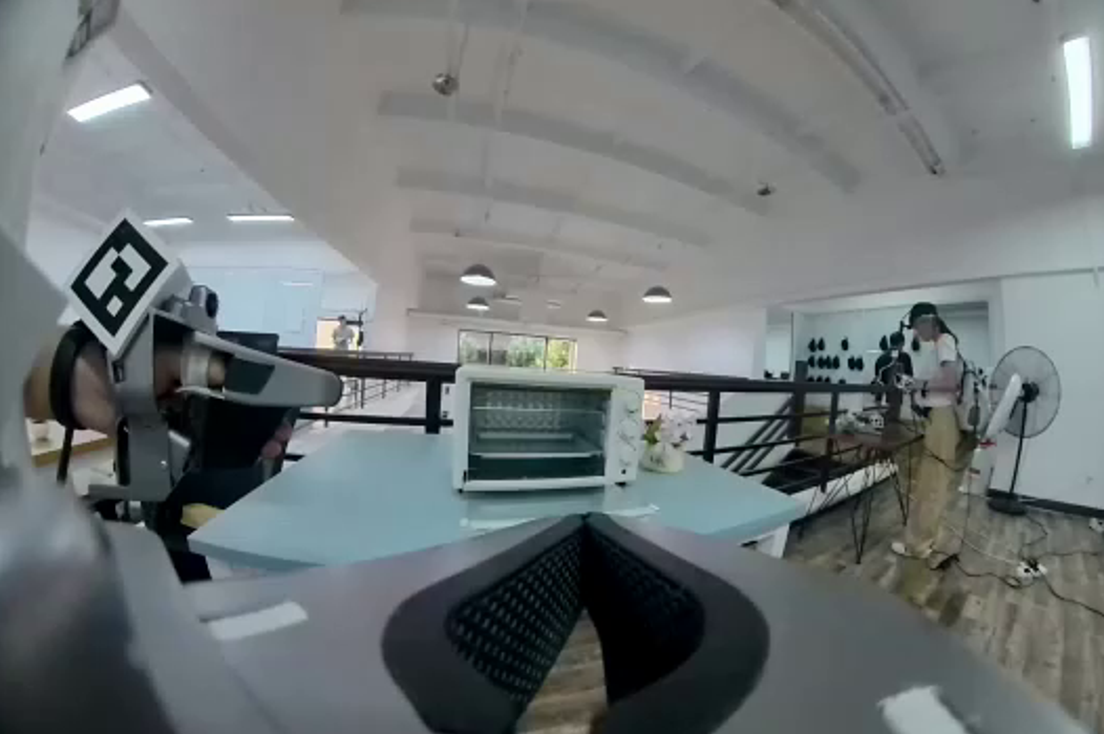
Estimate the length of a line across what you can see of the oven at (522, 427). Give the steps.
True size ~ 41.9 cm
Edge pixels: (454, 427), (643, 427)
Apparent size = 643 - 454 = 189 px
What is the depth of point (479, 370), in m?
0.608
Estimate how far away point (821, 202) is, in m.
3.623
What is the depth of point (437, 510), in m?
0.534
